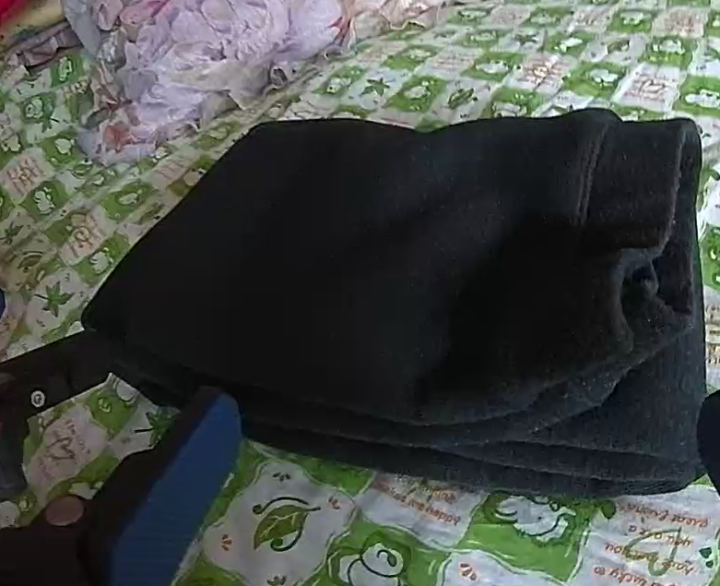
How much distance separates the camera from the pants at <428, 269>? Answer in a sentence.
The distance from the camera to the pants at <428, 269> comes out to 18.8 cm.
what is distance of pixel <295, 324> to the camera
Tell me briefly.
Pixel <295, 324> sits 19.3 cm from the camera.
I want to know how far pixel <359, 338> is from the pants at <428, 269>. Tell me briefly.
Pixel <359, 338> and the pants at <428, 269> are 3.3 cm apart.
Determine whether pixel <172, 51> is located at a distance greater than 90 cm from the camera.
no
Compare pixel <333, 208> with pixel <163, 59>: which one is closer to the camera? Answer in a sentence.
Of pixel <333, 208> and pixel <163, 59>, the lower depth value goes to pixel <333, 208>.
